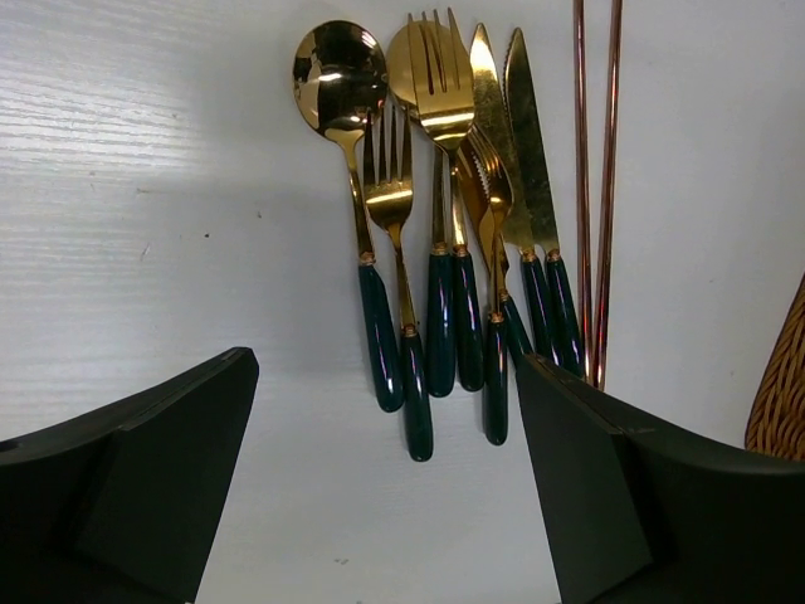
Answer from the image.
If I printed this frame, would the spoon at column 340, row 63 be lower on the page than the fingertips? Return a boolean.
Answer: false
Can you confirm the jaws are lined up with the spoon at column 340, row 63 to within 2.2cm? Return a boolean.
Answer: false
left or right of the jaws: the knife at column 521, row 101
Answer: right
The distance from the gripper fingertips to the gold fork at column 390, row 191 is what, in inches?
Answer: 4.2
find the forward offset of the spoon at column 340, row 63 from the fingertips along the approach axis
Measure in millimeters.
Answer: 113
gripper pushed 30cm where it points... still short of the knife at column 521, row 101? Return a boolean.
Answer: false
